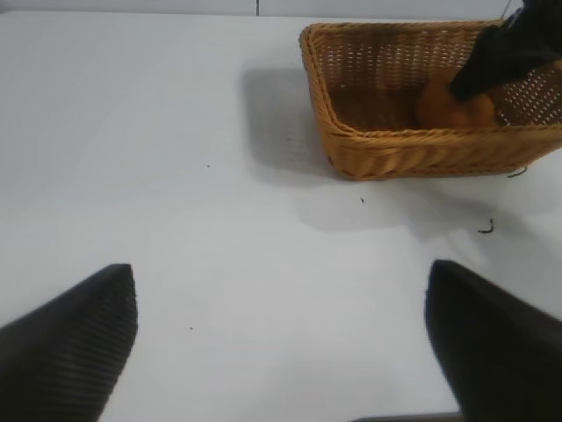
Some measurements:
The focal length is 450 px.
(1) What's farther from the viewpoint: point (525, 285) or point (423, 101)?
[1] point (423, 101)
[2] point (525, 285)
Solution: [1]
(2) Give the depth of point (530, 52) relative to the camera.
[1] 38.2 cm
[2] 27.2 cm
Solution: [1]
(3) From where this photo was taken, how far away is point (212, 376)?
[1] 20.4 cm
[2] 34.5 cm
[3] 12.1 cm
[4] 58.2 cm
Solution: [2]
(4) Point (227, 245) is how far from the camera?
[1] 81.0 cm
[2] 41.7 cm
Solution: [2]
